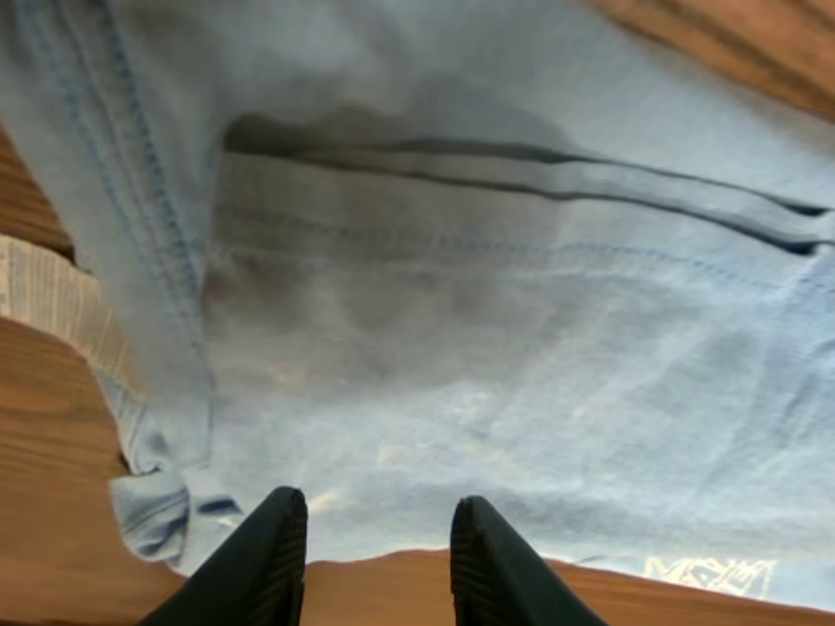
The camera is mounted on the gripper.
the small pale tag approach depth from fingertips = 54 mm.
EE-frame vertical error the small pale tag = 16 mm up.
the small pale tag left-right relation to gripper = Left.
